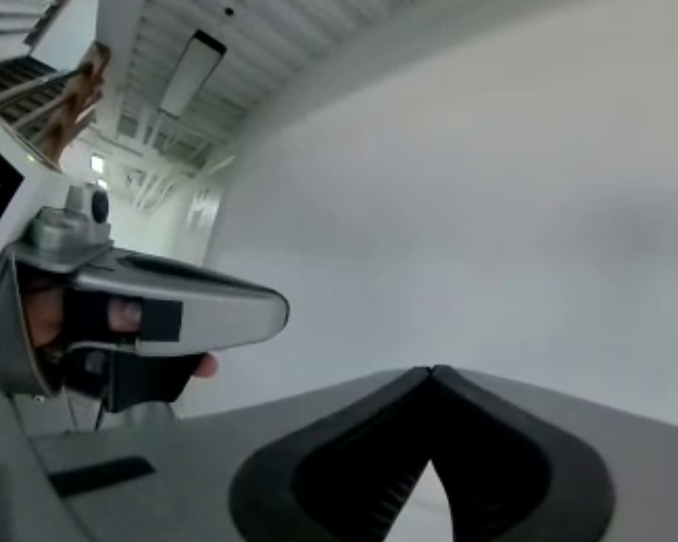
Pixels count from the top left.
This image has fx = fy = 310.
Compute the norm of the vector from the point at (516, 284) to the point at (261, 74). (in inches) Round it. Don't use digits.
Seventy-three inches.

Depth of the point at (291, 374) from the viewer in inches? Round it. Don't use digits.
Forty-two inches.

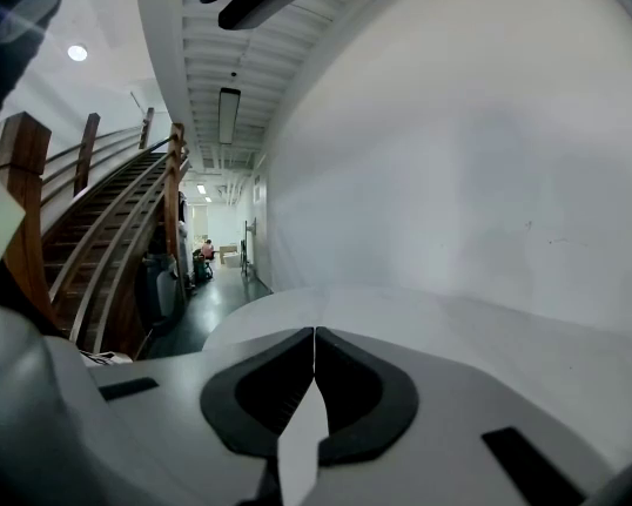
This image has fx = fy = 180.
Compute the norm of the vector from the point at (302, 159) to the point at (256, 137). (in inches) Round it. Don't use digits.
Sixty inches.

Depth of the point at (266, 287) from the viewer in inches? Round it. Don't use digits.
Ninety-nine inches.

